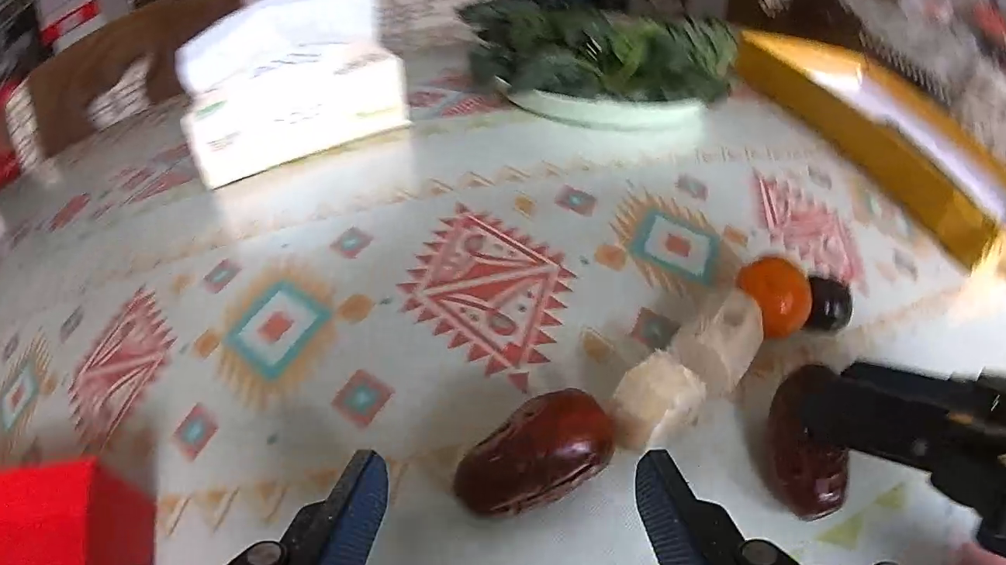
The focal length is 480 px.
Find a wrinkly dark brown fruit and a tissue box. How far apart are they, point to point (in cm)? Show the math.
Wrinkly dark brown fruit: at (555, 442), depth: about 12.1 cm
Tissue box: at (302, 102), depth: about 23.9 cm
Difference across the image: about 21.4 cm
Depth difference = 23.9 - 12.1 = 11.8 cm
Total distance = sqrt(difference across the image^2 + depth difference^2) = sqrt(21.4^2 + 11.8^2) = 24.4 cm
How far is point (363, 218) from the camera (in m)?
0.226
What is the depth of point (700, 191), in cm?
24.3
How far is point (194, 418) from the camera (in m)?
0.154
